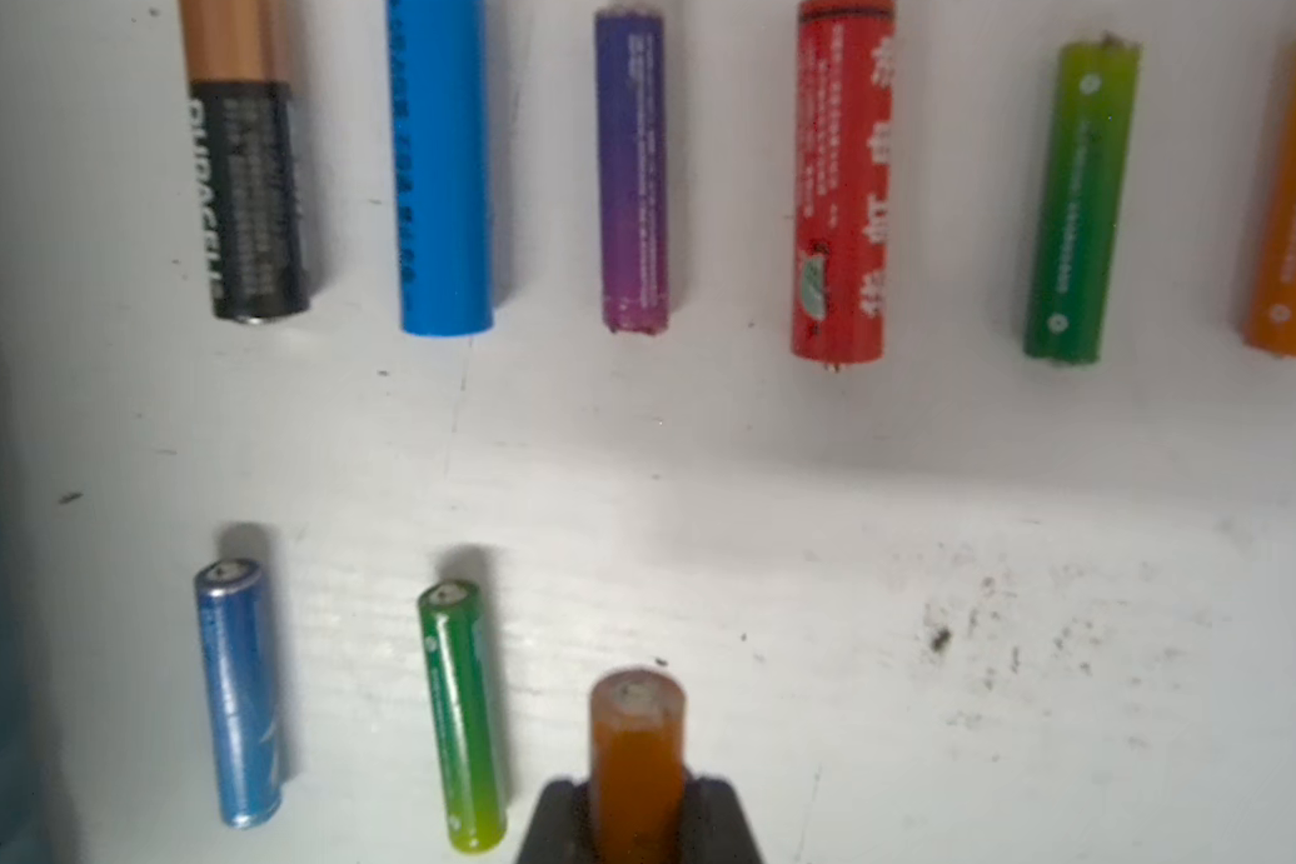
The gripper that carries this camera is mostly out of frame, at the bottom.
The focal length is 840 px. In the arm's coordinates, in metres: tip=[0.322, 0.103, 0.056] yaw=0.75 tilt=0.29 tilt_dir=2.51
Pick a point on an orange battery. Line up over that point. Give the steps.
Orange battery: at (633, 809)
Where the gripper would land: (616, 830)
Error right in the image ~ 0.002 m
Error up in the image ~ 0.009 m
Image right, in the arm's axes = (cos(yaw), sin(yaw)) = (cos(0.75), sin(0.75)) = (0.732, 0.682)
Image up, in the arm's axes = (-sin(yaw), cos(yaw)) = (-0.682, 0.732)
Move = error right * image right + error up * image up = 0.002 * (0.732, 0.682) + 0.009 * (-0.682, 0.732) = (-0.005, 0.008) m
Goal = tip + move = (0.322, 0.103) + (-0.005, 0.008) = (0.317, 0.111) m
Length of the move = sqrt((-0.005)**2 + 0.008**2) = 0.009 m
Already lined up (within 0.02 m)? 0.009 < 0.02, so yes
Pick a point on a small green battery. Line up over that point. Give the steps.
Small green battery: at (464, 719)
Where the gripper would land: (616, 830)
Error right in the image ~ -0.027 m
Error up in the image ~ -0.014 m, after correcting for the viewing angle (in raw pixels, the point is above the landing spot)
Image right, in the arm's axes = (cos(yaw), sin(yaw)) = (cos(0.75), sin(0.75)) = (0.732, 0.682)
Image up, in the arm's axes = (-sin(yaw), cos(yaw)) = (-0.682, 0.732)
Move = error right * image right + error up * image up = -0.027 * (0.732, 0.682) + (-0.014) * (-0.682, 0.732) = (-0.010, -0.029) m
Goal = tip + move = (0.322, 0.103) + (-0.010, -0.029) = (0.312, 0.074) m
Length of the move = sqrt((-0.010)**2 + (-0.029)**2) = 0.031 m
Already lined up (within 0.02 m)? 0.031 >= 0.02, so no
